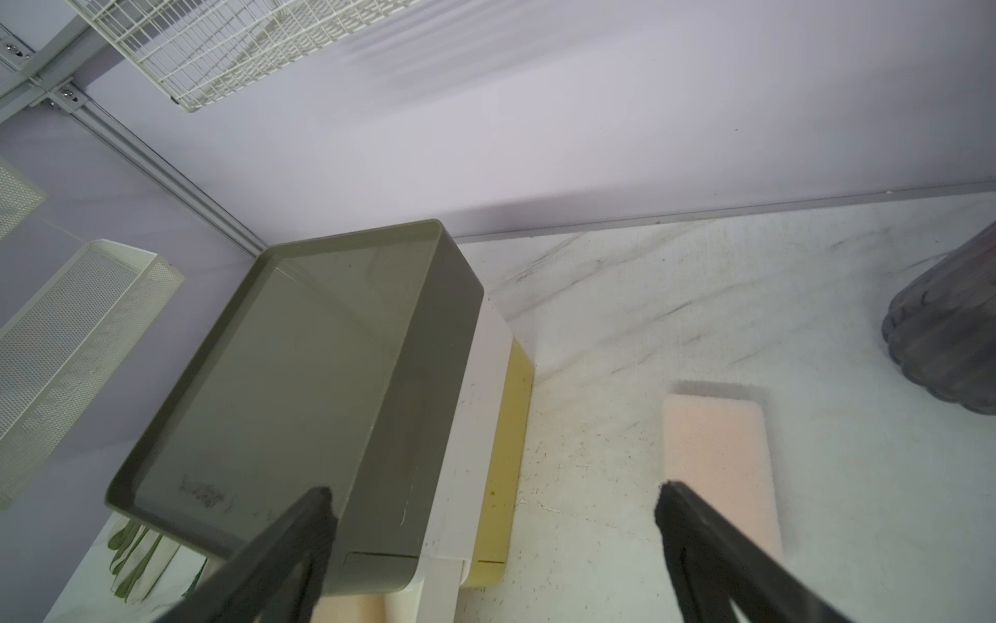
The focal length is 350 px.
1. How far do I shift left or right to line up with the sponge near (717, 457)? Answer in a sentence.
Lining my fingers up with the sponge near (717, 457) takes a sideways move of 17cm right.
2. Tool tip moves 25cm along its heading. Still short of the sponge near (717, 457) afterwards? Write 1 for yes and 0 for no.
0
